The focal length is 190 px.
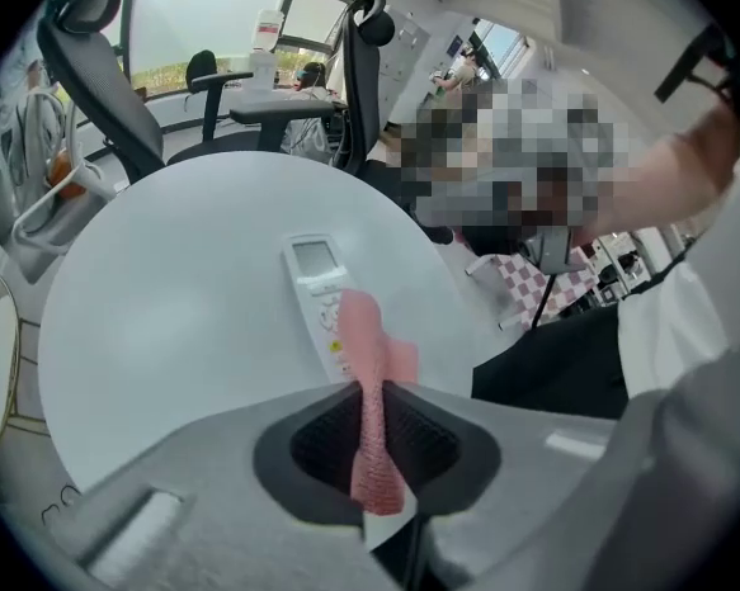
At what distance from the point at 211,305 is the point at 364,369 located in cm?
13.7

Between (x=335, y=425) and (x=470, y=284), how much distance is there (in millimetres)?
1547

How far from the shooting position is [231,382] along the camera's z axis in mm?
116

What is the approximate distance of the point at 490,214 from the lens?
4.92 inches

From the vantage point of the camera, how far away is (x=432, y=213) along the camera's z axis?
5.50 inches

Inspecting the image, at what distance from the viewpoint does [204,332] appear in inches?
4.83

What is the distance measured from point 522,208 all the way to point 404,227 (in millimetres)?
180

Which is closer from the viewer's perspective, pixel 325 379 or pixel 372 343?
pixel 372 343

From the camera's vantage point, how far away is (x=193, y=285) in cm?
13.3

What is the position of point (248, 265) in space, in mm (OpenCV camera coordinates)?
(-116, -28, 163)

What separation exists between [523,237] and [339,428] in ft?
0.668

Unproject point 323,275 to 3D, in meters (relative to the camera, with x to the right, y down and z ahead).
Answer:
(-0.041, -0.017, 0.163)

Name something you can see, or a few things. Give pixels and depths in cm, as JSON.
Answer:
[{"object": "cloth", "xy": [371, 402], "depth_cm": 10.0}, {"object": "remote", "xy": [312, 288], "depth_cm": 15.4}]

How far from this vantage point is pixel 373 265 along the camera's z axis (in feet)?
0.721

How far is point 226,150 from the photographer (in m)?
0.523

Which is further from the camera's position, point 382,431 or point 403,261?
point 403,261

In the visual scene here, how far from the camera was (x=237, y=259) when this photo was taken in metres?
0.161

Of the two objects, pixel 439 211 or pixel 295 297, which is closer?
pixel 439 211
